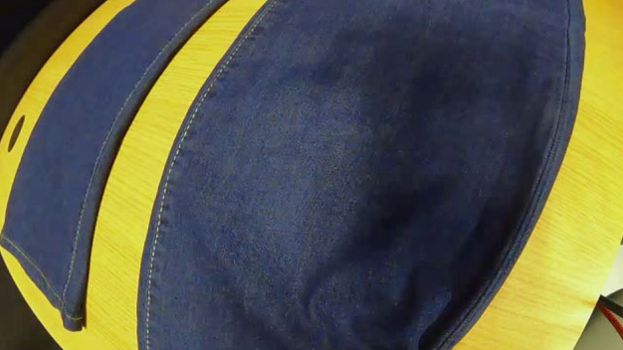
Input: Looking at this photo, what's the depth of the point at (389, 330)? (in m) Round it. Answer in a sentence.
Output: The point at (389, 330) has a depth from the camera of 0.10 m.
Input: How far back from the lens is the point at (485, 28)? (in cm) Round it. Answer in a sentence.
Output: The point at (485, 28) appears at a camera distance of 13 cm.
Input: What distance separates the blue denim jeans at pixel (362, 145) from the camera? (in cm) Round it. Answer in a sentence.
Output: The blue denim jeans at pixel (362, 145) lies at roughly 13 cm from the camera.
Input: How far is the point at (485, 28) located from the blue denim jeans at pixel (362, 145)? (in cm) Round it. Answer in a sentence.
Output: The 3D distance between the point at (485, 28) and the blue denim jeans at pixel (362, 145) comes to 9 cm.
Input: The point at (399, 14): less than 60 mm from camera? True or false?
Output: False
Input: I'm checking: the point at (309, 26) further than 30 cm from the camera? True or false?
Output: False
